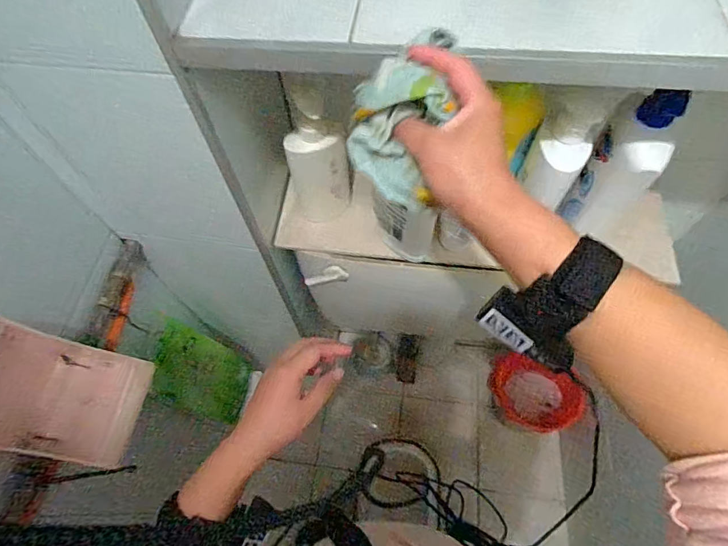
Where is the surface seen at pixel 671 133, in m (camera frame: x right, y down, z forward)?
(0.470, -0.213, 0.667)

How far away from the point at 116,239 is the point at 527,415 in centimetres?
123.6

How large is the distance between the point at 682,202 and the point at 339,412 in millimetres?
1100

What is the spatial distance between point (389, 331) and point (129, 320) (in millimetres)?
874

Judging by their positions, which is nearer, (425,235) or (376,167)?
(376,167)

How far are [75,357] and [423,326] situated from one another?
3.408 feet

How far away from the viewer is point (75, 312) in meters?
0.623

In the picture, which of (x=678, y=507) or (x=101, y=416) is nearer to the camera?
(x=678, y=507)

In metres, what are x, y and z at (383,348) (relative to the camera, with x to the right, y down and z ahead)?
(0.064, 0.255, 1.443)

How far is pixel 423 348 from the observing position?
1.446 metres

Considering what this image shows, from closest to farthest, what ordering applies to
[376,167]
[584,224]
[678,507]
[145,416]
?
[678,507] < [376,167] < [584,224] < [145,416]

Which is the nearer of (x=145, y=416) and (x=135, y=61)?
(x=135, y=61)

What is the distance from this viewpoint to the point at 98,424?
54.0 centimetres

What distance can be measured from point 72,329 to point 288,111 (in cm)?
44.6

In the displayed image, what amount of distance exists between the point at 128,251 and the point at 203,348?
278 mm

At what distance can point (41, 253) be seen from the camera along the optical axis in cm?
54.8

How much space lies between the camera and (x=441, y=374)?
1.447 meters

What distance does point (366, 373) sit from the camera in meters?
1.444

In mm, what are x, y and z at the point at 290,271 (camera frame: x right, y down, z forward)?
(-141, -2, 815)

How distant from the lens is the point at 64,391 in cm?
58.5

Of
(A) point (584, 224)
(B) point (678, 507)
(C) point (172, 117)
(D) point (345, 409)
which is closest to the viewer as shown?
(B) point (678, 507)

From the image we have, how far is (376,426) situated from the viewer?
1.433 m

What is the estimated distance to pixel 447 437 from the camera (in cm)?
141.1
